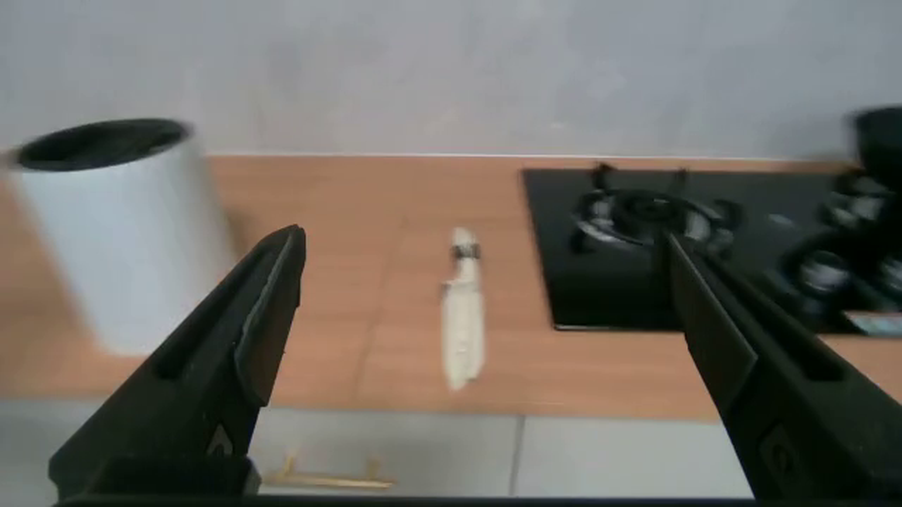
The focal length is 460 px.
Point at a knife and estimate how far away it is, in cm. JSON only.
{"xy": [462, 327], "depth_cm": 49.6}
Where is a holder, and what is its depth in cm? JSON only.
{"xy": [126, 227], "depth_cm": 39.3}
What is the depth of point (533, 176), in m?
0.826
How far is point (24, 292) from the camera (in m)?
0.548
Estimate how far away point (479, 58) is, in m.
0.824
